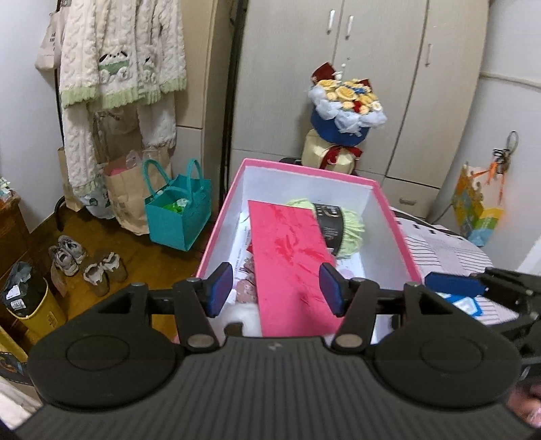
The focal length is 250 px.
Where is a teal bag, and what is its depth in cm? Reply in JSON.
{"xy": [176, 217], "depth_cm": 87.1}
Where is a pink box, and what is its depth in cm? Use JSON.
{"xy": [399, 237], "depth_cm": 26.7}
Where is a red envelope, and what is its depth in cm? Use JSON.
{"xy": [287, 257], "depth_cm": 25.7}
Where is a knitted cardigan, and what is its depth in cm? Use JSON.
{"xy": [115, 61], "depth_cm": 58.7}
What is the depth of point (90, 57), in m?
0.48
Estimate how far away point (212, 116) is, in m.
1.16
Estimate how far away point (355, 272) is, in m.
0.35
